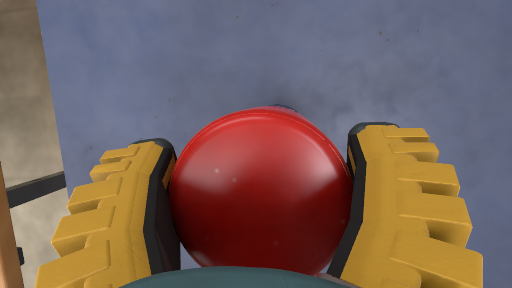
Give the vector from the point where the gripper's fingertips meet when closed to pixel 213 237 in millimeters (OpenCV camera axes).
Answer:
(-16, 19, -13)

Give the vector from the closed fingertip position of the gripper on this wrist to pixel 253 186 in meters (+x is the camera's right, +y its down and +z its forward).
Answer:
(-0.003, 0.001, -0.017)

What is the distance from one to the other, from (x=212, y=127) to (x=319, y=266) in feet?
0.191

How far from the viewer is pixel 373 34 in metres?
0.311

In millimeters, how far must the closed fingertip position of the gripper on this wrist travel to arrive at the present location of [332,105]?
227

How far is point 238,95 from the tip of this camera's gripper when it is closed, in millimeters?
225

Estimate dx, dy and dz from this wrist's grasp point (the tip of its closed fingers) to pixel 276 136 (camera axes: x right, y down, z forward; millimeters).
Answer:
(5, -15, -20)

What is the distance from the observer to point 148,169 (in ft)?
0.339

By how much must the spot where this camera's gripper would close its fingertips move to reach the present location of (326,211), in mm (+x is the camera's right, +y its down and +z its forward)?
(21, 9, -18)

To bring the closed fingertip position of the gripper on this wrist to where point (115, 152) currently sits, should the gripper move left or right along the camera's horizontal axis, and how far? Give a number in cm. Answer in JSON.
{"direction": "left", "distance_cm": 5.3}

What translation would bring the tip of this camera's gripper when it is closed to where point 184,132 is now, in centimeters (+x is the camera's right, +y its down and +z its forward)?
(-8.2, -2.5, 22.6)

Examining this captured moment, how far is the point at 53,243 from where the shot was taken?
0.078 m

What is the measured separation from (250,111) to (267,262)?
51 millimetres

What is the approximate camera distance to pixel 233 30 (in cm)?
32.4

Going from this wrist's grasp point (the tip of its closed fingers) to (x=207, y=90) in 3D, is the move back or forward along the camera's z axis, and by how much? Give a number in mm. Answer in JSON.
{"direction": "forward", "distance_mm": 217}

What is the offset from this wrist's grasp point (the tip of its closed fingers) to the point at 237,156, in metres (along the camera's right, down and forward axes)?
(-0.008, -0.008, -0.018)

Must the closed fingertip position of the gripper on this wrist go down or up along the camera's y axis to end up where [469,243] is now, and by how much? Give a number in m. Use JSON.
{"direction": "down", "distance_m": 0.094}

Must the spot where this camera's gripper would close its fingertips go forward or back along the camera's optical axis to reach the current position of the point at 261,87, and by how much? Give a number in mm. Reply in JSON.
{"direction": "forward", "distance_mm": 211}

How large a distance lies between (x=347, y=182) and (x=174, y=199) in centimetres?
5.8

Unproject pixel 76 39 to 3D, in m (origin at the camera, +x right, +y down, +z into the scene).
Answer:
(-0.199, -0.116, 0.341)
